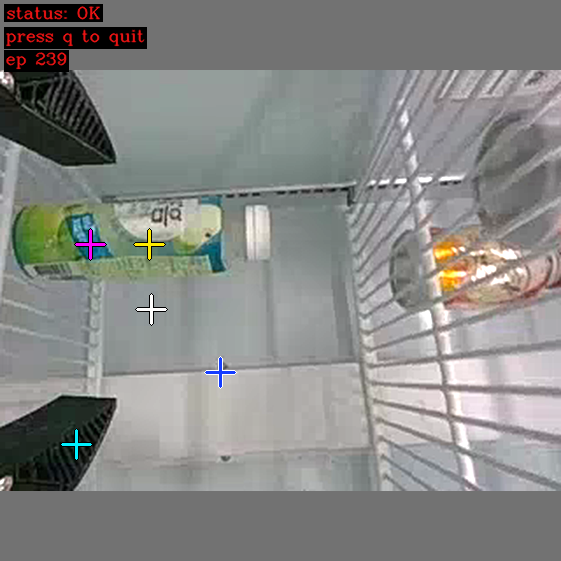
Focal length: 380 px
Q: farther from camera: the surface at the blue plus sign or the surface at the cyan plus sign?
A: The surface at the blue plus sign is further.
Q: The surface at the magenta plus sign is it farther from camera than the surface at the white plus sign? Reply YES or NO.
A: NO
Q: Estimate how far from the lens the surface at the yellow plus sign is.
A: Close to 0.251 m.
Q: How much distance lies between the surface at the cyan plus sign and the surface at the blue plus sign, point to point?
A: approx 0.254 m
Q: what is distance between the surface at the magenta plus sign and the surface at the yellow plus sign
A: That's roughly 0.041 m.
